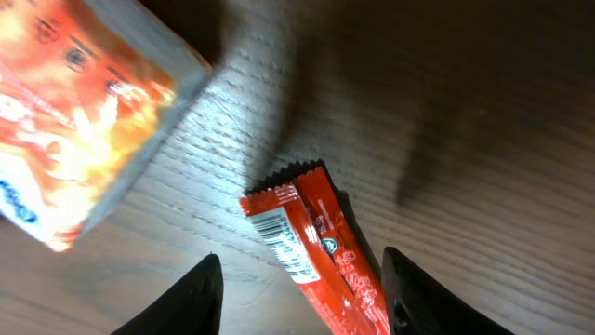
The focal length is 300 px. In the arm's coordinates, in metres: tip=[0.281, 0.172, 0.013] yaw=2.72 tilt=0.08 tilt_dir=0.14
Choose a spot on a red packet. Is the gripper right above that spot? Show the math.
Red packet: at (294, 213)
Spot straight below the gripper: (297, 241)
Offset right in the image ≈ -0.001 m
Offset up in the image ≈ 0.010 m
Image right, in the arm's axes = (cos(yaw), sin(yaw)) = (cos(2.72), sin(2.72)) = (-0.912, 0.409)
Image up, in the arm's axes = (-sin(yaw), cos(yaw)) = (-0.409, -0.912)
Move = offset right × image right + offset up × image up = -0.001 × (-0.912, 0.409) + 0.010 × (-0.409, -0.912) = (-0.003, -0.010) m
New position = tip + move = (0.281, 0.172) + (-0.003, -0.010) = (0.278, 0.162) m
Length of the move = √((-0.003)² + (-0.010)²) = 0.010 m
Lined up (within 0.02 m)? 0.010 < 0.02, so yes
